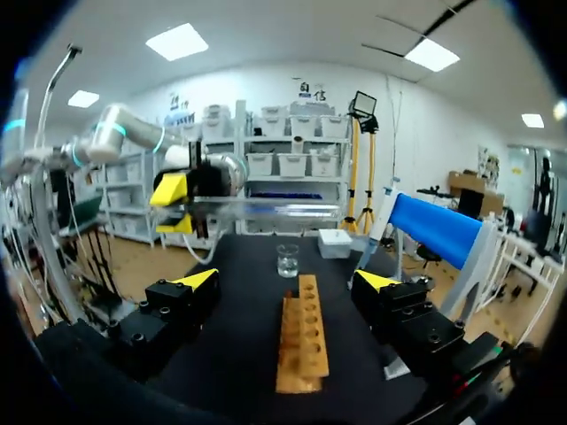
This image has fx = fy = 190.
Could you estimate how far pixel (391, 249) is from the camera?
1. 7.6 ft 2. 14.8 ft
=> 1
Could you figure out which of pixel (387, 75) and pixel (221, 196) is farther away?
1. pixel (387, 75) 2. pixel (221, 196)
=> 1
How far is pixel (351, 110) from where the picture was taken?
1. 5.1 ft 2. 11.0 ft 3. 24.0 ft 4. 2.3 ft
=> 1
